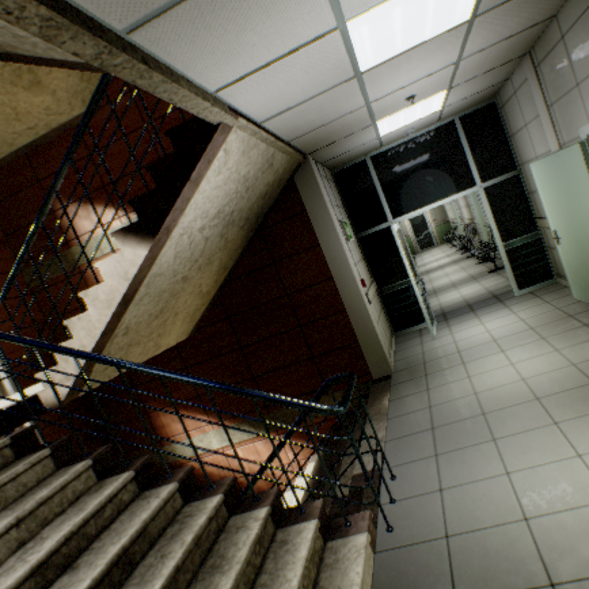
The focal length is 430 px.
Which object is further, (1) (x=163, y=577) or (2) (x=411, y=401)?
(2) (x=411, y=401)

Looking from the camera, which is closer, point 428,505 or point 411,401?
point 428,505

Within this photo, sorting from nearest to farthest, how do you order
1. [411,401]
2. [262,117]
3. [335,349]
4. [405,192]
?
1. [262,117]
2. [411,401]
3. [335,349]
4. [405,192]

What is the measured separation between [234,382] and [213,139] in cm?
423

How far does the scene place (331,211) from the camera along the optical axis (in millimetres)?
6183

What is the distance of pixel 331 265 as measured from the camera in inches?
241

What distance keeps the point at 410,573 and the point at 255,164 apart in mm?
3803

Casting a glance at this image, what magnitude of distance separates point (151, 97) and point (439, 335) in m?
5.65

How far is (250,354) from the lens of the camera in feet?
21.9

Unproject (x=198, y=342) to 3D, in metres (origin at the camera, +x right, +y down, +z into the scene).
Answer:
(-1.45, 0.75, 6.87)

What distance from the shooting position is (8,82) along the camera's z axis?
5242mm

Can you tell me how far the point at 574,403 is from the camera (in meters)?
3.50

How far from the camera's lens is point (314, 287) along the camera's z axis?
6257 mm

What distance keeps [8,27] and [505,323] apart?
20.5 feet

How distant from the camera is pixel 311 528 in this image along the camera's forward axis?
2.80 metres

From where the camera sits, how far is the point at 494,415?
386cm

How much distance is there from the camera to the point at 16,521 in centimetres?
264

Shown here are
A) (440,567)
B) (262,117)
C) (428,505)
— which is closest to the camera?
(440,567)

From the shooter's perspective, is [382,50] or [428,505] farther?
[382,50]

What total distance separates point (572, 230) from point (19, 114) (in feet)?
23.7

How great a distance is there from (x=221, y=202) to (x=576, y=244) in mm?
4420

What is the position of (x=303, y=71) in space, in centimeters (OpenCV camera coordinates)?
(8, -167, 329)

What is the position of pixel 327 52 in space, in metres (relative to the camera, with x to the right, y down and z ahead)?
(0.25, -1.73, 3.13)
